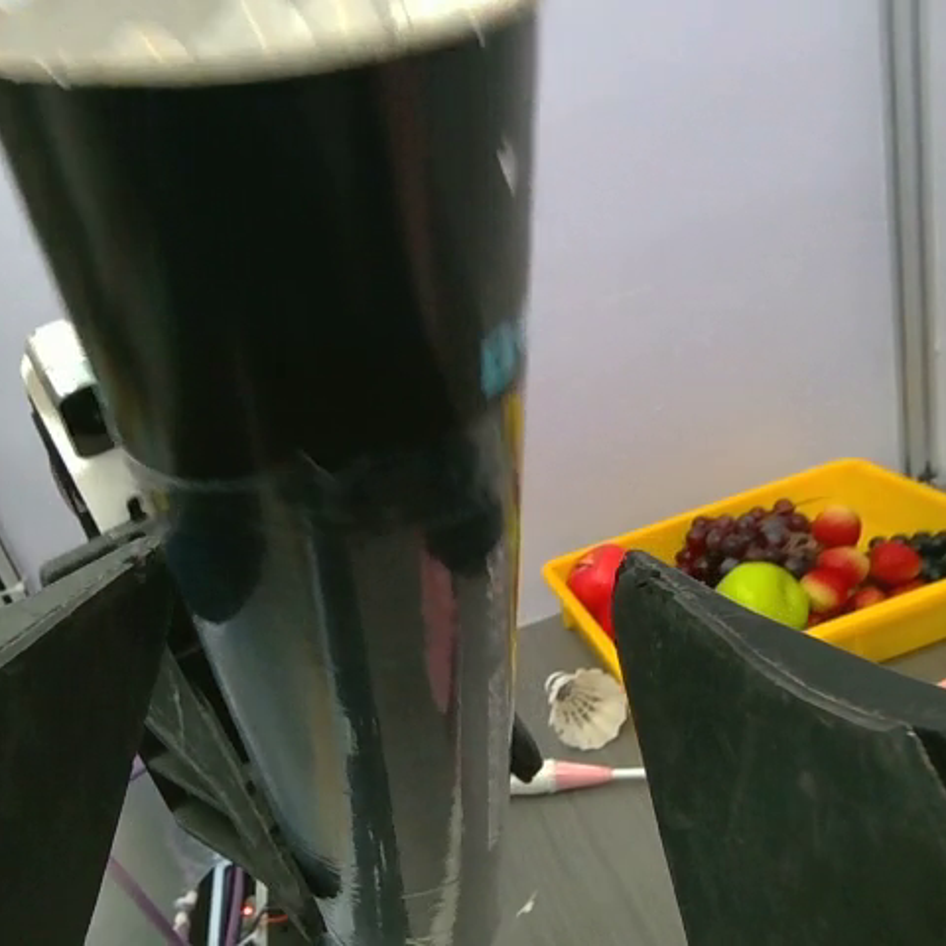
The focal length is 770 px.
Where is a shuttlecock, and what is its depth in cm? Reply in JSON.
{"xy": [588, 700], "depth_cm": 65.9}
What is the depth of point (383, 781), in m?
0.153
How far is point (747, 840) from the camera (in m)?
0.091
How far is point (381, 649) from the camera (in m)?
0.127
